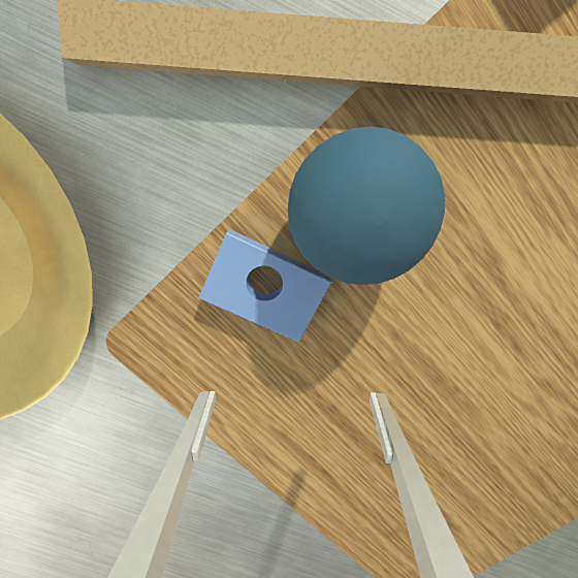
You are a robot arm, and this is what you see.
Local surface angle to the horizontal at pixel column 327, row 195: 36°
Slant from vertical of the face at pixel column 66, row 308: 62°
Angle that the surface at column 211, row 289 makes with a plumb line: 90°
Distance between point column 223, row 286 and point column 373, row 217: 0.10 m
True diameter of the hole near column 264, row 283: 0.02 m
